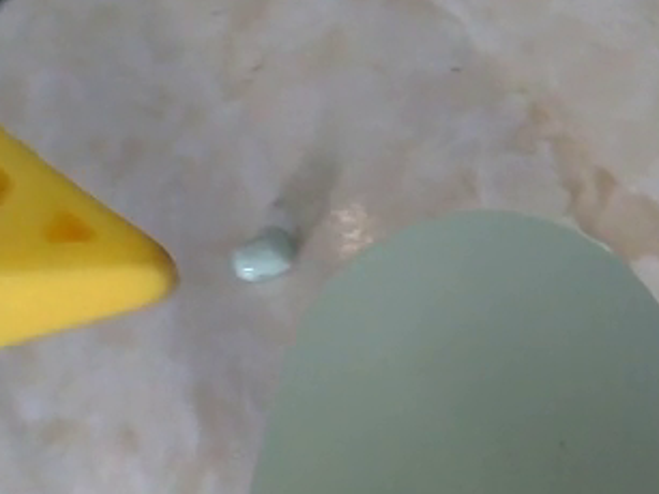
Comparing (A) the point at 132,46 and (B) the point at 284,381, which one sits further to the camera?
(A) the point at 132,46

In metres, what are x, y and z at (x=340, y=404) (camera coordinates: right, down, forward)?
(0.001, 0.015, 0.078)

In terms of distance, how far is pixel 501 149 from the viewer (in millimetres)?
304

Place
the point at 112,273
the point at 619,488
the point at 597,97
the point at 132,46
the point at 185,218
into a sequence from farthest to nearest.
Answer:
the point at 132,46 → the point at 185,218 → the point at 597,97 → the point at 112,273 → the point at 619,488

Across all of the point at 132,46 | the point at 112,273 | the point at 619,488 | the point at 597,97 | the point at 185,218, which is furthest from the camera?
the point at 132,46

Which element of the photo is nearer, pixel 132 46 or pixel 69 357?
pixel 69 357

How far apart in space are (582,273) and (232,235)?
0.824ft

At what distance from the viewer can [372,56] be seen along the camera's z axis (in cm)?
33.3

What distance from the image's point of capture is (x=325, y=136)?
32.6 centimetres

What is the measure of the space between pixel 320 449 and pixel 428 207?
0.760ft

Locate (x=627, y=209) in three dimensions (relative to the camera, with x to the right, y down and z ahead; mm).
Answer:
(102, -13, 283)

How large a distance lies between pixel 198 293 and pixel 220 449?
0.059 m

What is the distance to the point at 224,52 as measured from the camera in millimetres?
353

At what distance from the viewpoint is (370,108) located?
325mm

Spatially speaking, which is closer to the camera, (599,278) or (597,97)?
(599,278)

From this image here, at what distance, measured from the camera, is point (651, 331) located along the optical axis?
0.075 meters

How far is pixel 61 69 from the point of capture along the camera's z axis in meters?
0.372

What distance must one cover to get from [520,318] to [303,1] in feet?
0.970

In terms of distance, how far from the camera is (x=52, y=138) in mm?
359

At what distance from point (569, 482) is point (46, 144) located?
1.058ft

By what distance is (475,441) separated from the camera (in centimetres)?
7.5

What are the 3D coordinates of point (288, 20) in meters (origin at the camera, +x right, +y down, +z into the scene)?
(-0.015, -0.090, 0.350)

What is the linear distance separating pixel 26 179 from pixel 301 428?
0.059 metres
